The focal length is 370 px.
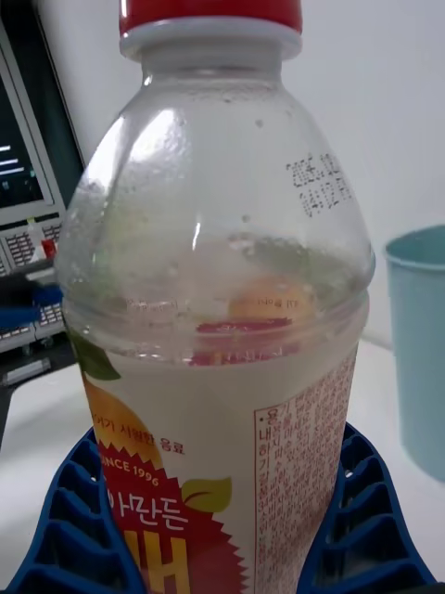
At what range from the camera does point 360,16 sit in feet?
1.49

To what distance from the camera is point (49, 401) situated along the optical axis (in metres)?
0.67

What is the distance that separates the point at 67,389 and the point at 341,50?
28.38 inches

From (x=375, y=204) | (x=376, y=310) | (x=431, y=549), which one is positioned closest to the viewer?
(x=431, y=549)

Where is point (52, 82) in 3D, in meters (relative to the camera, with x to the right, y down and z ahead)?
(-1.204, -1.576, 2.607)

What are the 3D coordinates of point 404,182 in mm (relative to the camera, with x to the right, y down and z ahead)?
(244, -154, 474)

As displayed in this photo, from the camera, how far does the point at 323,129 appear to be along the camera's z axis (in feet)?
1.86

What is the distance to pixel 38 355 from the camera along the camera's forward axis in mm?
3204

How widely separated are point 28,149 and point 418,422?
320.7cm

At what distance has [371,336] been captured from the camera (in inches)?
24.71

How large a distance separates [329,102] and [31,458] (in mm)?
682

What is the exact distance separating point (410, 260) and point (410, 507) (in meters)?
0.24

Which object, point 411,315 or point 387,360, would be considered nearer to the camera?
point 411,315

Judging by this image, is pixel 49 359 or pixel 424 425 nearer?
pixel 424 425

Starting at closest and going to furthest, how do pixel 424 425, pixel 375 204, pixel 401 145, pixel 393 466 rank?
1. pixel 424 425
2. pixel 393 466
3. pixel 401 145
4. pixel 375 204

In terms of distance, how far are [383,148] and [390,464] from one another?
0.39 m

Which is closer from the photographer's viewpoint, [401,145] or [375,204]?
[401,145]

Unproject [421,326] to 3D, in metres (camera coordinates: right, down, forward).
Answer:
(0.170, 0.022, 0.304)

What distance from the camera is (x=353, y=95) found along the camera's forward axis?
498 mm

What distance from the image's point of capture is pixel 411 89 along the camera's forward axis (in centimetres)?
42.6

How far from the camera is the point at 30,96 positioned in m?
2.60

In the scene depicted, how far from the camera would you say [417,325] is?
30.7 cm
